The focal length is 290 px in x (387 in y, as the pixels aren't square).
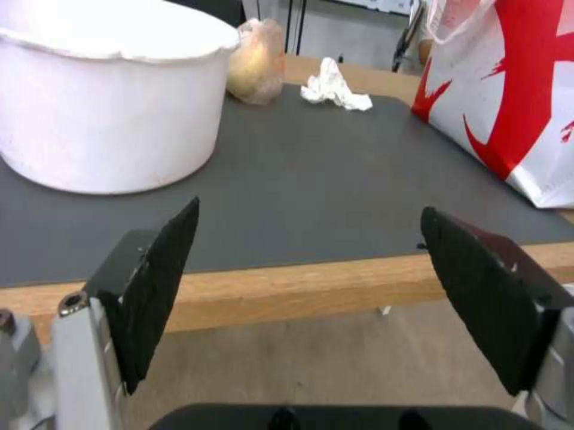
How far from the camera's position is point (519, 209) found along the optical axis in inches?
14.02

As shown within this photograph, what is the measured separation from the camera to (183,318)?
0.605ft

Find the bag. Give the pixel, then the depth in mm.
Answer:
(508, 89), 364 mm

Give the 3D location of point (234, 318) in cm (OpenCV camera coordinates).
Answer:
(-3.5, 5.3, 19.7)

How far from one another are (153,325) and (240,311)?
108 millimetres

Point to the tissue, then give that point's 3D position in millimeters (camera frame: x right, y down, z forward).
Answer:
(333, 89), at (87, -168, 523)

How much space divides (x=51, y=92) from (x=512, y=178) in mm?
488

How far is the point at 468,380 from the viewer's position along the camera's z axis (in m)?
1.192

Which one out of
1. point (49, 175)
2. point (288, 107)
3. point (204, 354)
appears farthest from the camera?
point (204, 354)

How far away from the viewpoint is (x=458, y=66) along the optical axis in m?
0.436

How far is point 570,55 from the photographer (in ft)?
1.025

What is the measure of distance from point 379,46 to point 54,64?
12.483 ft

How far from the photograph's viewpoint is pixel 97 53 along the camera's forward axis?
0.543 feet

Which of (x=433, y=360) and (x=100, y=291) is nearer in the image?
(x=100, y=291)

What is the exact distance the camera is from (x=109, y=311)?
0.075 meters

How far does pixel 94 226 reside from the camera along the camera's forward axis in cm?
21.2

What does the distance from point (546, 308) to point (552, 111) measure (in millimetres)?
375

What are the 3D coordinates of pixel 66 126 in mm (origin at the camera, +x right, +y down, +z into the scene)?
(-143, -43, 188)

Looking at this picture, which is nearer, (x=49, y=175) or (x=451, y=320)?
(x=49, y=175)

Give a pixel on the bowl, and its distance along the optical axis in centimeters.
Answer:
(107,108), 18.8 centimeters
